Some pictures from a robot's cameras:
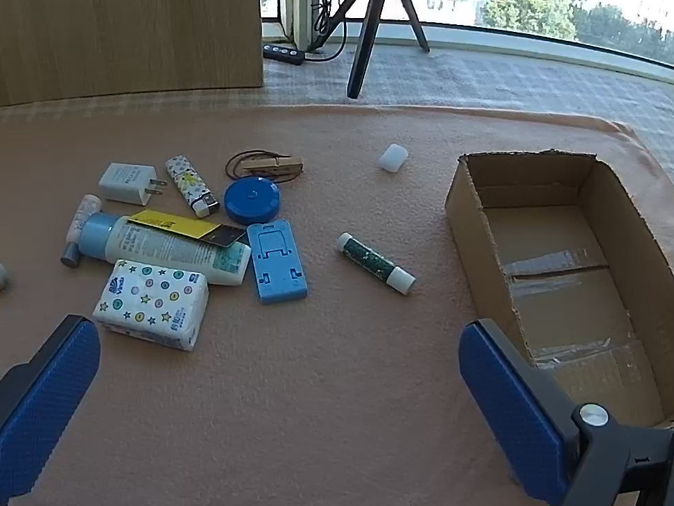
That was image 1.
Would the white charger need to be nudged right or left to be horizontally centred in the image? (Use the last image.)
right
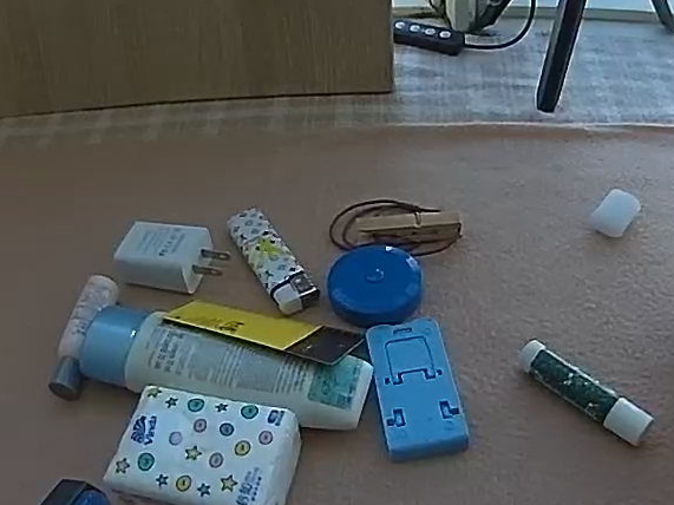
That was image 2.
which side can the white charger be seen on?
left
